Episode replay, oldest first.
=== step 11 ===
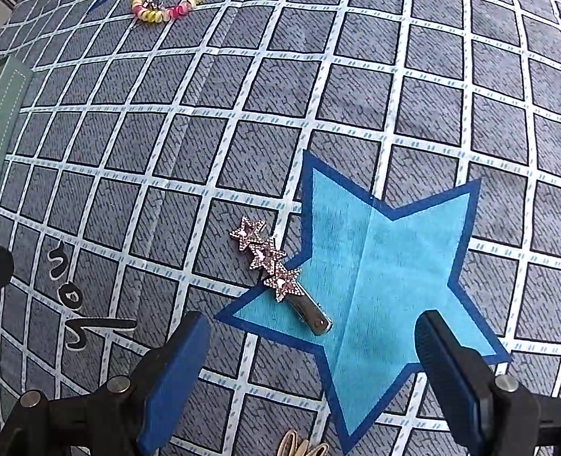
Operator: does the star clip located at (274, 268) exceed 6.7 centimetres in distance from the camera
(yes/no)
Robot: yes
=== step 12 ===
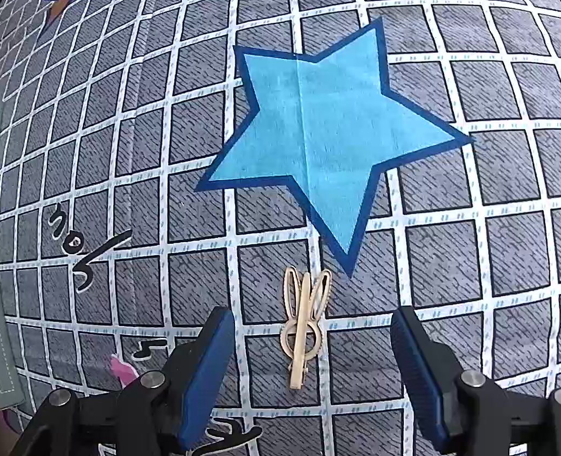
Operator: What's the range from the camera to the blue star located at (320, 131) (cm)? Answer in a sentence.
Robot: That's 15.9 centimetres.
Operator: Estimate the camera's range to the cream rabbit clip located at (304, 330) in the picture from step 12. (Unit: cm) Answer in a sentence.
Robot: The cream rabbit clip located at (304, 330) in the picture from step 12 sits about 14.6 centimetres away.
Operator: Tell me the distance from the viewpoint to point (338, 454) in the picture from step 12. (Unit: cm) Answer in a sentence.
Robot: That's 13.8 centimetres.
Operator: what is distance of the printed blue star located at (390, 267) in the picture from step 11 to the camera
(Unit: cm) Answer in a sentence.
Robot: The printed blue star located at (390, 267) in the picture from step 11 sits about 14.1 centimetres away.
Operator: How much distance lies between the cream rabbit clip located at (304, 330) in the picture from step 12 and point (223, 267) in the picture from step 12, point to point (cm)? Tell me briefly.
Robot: Around 4.9 centimetres.
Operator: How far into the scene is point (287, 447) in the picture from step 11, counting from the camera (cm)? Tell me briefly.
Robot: Maybe 13.3 centimetres.
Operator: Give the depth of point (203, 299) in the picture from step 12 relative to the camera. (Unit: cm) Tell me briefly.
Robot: About 16.2 centimetres from the camera.
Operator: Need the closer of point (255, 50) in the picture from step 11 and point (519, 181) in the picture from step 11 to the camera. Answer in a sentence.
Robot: Point (519, 181) in the picture from step 11 is in front.
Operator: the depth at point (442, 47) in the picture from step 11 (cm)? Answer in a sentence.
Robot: Its depth is about 15.6 centimetres.
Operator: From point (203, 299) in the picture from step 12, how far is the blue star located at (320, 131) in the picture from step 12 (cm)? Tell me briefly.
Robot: Around 10.1 centimetres.
